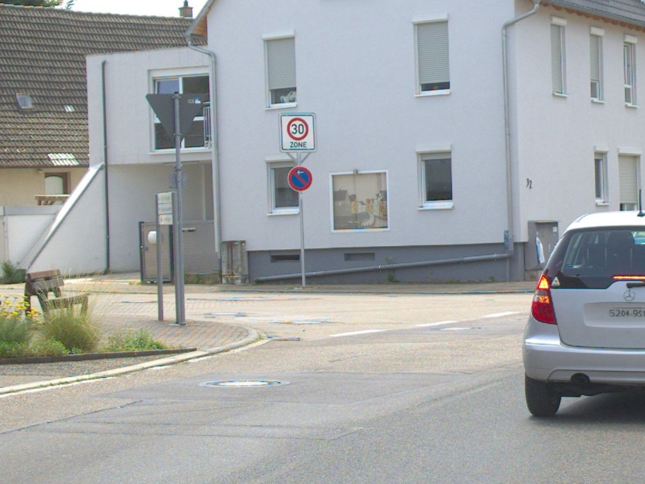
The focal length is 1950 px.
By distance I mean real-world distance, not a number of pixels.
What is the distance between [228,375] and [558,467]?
7.62m

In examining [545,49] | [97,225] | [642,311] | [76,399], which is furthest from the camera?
[97,225]

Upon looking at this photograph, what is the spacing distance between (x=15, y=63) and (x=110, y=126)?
10981 mm

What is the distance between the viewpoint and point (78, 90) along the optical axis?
6930 cm

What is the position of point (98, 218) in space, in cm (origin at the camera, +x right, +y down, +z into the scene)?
(-662, -68, 5800)

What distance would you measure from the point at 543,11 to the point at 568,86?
7.43ft

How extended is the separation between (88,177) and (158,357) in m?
46.7

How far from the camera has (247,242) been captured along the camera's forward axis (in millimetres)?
48803

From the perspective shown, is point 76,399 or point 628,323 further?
point 76,399

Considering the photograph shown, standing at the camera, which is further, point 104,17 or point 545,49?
point 104,17

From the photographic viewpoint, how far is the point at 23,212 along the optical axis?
5719 centimetres

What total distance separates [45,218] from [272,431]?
44.1 metres

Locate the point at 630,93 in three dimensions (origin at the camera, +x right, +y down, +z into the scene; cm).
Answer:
(790, -380, 4991)

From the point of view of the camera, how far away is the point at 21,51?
69.1m

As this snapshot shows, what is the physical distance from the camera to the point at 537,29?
44.5 metres

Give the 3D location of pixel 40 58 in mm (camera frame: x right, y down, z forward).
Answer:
(-9937, -6418, 69277)

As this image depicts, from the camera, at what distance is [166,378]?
61.4ft

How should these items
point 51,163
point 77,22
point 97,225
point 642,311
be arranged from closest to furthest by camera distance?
1. point 642,311
2. point 97,225
3. point 51,163
4. point 77,22

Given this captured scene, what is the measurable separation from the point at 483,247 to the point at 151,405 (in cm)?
2950

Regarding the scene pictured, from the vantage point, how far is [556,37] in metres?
45.5

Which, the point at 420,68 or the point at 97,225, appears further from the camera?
the point at 97,225

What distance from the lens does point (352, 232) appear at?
4718cm

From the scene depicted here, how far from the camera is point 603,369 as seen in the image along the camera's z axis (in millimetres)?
14260
